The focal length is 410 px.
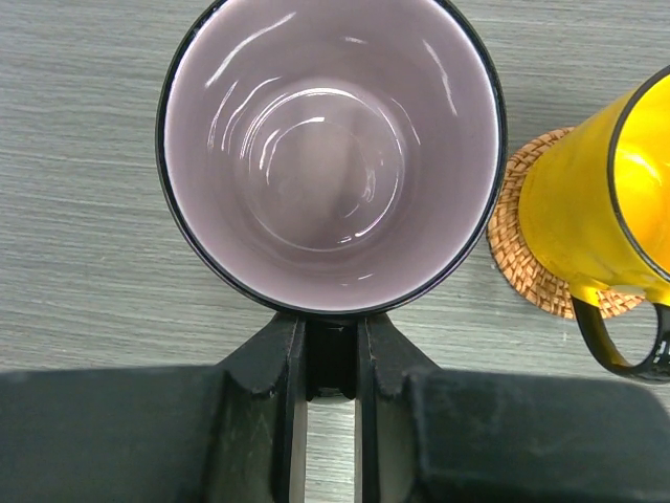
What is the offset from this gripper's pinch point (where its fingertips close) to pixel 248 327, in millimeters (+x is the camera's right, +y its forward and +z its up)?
(-46, 78, -24)

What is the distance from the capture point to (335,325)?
11.4cm

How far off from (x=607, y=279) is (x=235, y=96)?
0.525 feet

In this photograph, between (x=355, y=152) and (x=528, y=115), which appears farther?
(x=528, y=115)

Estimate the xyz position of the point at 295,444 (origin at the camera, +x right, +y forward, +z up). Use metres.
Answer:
(-0.008, 0.079, -0.037)

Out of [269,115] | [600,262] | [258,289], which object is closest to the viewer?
[258,289]

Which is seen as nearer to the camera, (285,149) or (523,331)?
(285,149)

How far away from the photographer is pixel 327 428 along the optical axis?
0.224 m

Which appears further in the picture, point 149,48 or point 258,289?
point 149,48

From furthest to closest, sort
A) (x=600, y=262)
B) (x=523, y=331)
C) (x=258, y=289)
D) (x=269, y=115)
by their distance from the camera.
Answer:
(x=523, y=331) > (x=600, y=262) > (x=269, y=115) > (x=258, y=289)

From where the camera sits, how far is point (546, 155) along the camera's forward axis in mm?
201

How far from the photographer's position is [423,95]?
0.121 metres

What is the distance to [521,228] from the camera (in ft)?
0.712

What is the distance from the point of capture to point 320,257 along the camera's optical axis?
0.455 ft

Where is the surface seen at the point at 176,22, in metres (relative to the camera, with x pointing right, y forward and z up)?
(-0.092, 0.236, 0.134)

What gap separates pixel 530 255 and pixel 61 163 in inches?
10.57

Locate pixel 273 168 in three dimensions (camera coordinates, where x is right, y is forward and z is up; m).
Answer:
(-0.020, 0.136, 0.028)

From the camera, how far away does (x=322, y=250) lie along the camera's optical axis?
140 mm

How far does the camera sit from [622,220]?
0.137m

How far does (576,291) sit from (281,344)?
170 mm

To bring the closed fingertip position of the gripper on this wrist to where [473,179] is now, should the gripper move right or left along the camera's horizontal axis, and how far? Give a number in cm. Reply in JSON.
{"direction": "right", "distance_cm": 4.0}

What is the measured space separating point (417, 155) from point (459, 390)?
0.110 meters

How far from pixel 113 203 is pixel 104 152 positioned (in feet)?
0.099

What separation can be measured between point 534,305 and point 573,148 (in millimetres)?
94

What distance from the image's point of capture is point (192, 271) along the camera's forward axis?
0.229 meters

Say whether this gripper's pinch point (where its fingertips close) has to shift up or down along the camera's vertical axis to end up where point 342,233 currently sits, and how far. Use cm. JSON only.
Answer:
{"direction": "up", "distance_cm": 2.4}

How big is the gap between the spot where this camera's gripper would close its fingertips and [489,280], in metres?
0.118
